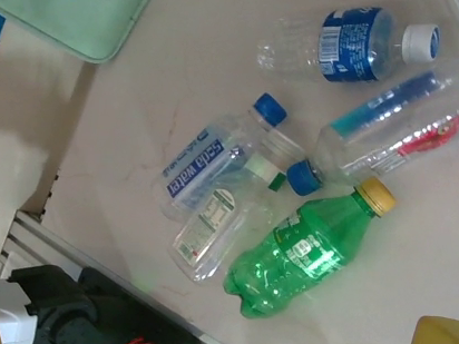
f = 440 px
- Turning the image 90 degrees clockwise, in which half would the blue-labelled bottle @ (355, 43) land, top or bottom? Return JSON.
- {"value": "bottom"}
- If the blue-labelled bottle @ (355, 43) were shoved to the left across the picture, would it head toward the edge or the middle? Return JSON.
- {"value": "the middle"}
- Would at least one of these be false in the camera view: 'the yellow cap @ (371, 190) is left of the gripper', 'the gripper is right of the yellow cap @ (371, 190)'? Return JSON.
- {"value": "yes"}
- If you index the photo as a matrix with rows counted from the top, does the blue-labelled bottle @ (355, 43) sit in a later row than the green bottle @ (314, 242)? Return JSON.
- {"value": "no"}
